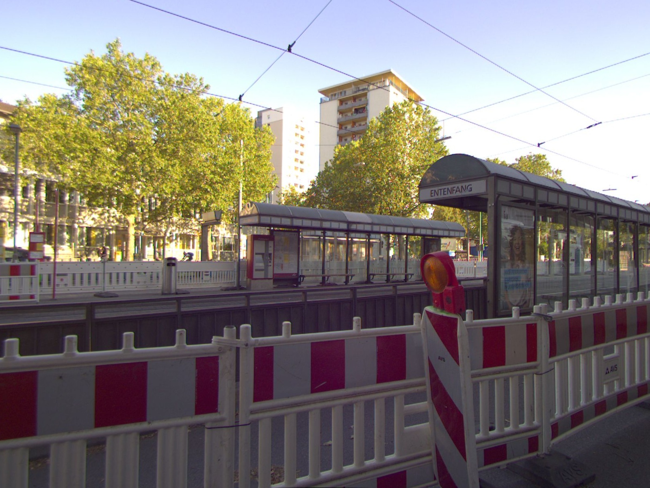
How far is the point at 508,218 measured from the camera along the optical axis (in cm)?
699

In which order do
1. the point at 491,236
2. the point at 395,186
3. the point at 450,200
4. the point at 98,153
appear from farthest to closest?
the point at 395,186
the point at 98,153
the point at 450,200
the point at 491,236

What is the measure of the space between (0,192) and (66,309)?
30862mm

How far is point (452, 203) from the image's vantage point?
8.61 meters

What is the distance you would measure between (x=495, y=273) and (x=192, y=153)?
2848cm

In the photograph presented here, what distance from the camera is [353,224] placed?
635 inches

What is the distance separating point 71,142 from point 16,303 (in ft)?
90.8

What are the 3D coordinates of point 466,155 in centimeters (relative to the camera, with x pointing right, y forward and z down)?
(249, 708, -149)

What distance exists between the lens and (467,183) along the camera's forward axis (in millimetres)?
7046

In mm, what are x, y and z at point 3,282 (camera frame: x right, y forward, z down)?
(-8816, 10948, 1014)

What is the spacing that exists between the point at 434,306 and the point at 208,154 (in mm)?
33771

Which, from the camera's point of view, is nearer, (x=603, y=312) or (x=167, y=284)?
(x=603, y=312)

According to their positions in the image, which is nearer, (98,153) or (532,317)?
(532,317)

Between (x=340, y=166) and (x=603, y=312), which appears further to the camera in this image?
(x=340, y=166)

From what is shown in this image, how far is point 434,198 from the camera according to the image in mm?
8387

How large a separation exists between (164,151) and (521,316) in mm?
30532

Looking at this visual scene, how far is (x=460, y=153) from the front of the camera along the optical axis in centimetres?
722

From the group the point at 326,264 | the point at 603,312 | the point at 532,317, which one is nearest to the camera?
the point at 603,312

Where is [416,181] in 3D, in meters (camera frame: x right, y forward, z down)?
(1.80, 7.90, -1.18)

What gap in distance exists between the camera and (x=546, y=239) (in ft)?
26.1

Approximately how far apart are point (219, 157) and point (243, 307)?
1005 inches

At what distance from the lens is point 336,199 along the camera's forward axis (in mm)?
57103

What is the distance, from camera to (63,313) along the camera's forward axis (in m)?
8.88
